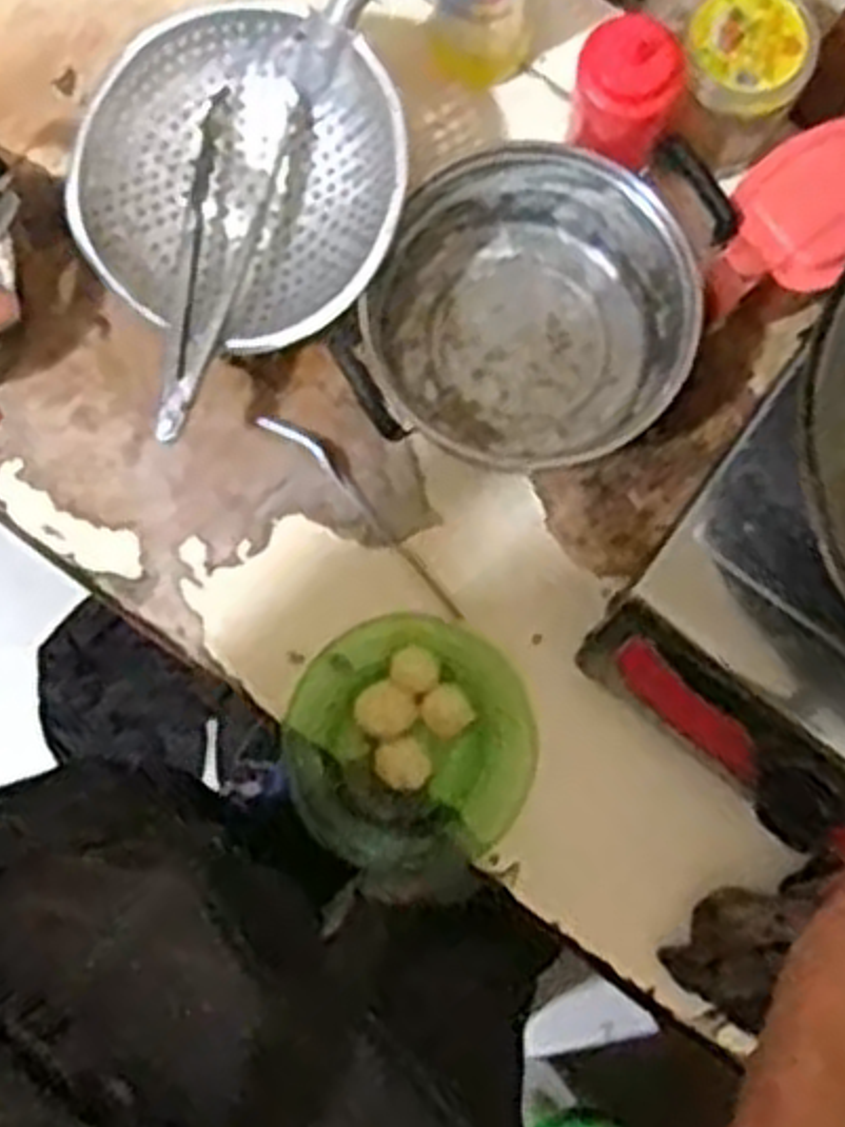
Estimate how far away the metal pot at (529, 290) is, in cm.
89.1
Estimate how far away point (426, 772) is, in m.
0.86
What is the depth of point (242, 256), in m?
0.85
